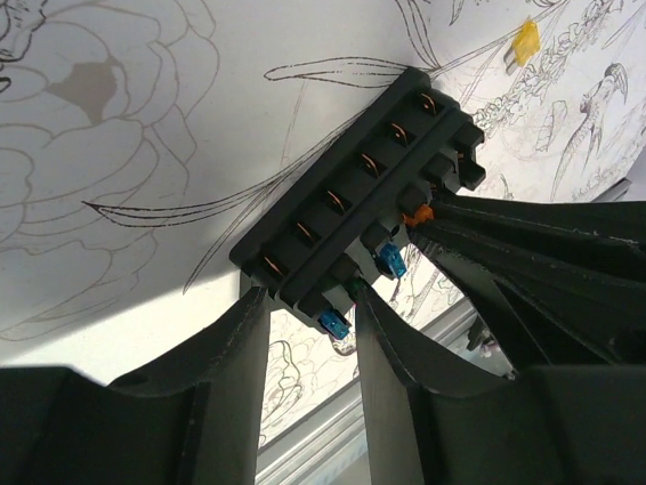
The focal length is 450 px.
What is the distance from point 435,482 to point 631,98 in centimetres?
45.2

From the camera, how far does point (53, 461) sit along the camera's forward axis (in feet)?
0.113

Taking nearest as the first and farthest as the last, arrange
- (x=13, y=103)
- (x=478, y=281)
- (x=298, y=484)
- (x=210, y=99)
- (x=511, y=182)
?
(x=13, y=103) < (x=210, y=99) < (x=478, y=281) < (x=511, y=182) < (x=298, y=484)

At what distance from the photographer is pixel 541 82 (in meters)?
0.244

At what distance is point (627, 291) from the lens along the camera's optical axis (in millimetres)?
99

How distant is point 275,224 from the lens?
5.74 inches

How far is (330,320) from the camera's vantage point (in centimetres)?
14.9

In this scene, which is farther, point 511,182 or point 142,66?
point 511,182

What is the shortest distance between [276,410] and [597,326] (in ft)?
0.615

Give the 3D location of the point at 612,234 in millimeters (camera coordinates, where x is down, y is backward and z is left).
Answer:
(-2, -112, -72)

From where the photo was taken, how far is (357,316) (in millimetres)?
138

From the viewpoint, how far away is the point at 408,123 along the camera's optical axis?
155 millimetres

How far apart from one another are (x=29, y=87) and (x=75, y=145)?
0.049 feet

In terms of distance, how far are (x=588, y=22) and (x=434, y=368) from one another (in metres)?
0.248

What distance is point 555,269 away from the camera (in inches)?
4.45

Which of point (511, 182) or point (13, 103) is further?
point (511, 182)

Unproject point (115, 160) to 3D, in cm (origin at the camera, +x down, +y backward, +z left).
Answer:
(-1.9, -10.4, 4.9)

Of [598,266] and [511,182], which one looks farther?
[511,182]

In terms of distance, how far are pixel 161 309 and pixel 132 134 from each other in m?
0.061

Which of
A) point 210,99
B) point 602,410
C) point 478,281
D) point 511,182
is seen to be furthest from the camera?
point 511,182

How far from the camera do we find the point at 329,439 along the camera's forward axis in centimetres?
34.1

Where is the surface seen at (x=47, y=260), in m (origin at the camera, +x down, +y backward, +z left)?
(0.004, -0.105, 0.066)

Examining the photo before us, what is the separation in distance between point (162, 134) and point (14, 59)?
0.111ft
